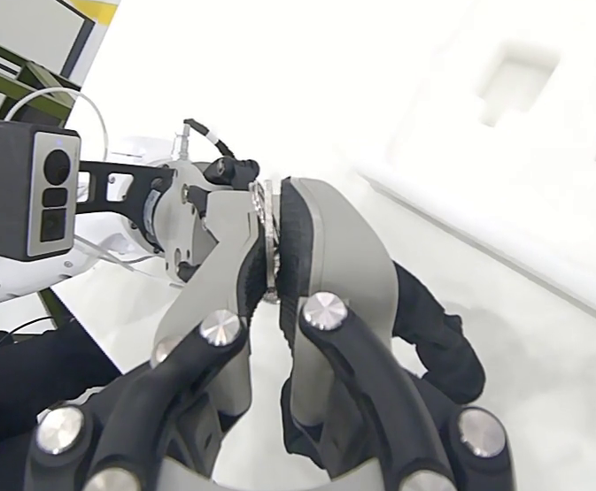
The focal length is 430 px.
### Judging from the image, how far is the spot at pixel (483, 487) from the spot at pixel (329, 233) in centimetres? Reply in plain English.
They're about 5.8 cm apart.

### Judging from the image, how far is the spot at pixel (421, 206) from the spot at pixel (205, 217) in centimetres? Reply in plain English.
They're about 15.8 cm apart.

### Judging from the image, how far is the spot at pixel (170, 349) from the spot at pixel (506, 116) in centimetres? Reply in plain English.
They're about 27.6 cm apart.

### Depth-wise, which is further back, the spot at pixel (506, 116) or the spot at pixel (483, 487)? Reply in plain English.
The spot at pixel (506, 116) is the farther one.

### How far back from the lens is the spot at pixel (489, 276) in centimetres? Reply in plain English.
About 30.4 cm from the camera.

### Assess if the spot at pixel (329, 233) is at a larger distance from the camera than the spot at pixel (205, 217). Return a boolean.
False

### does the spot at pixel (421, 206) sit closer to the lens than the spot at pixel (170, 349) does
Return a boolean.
False

